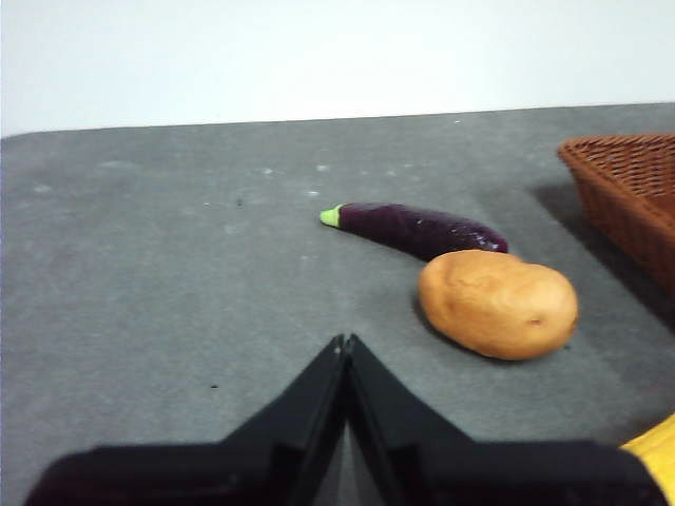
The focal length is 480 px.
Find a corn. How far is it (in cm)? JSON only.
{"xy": [656, 452], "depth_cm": 20.0}
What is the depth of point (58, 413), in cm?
26.4
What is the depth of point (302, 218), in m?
0.463
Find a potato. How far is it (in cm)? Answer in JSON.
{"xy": [498, 302], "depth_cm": 27.0}
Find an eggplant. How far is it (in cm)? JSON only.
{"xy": [413, 228], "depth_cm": 38.7}
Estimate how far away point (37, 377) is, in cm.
28.7
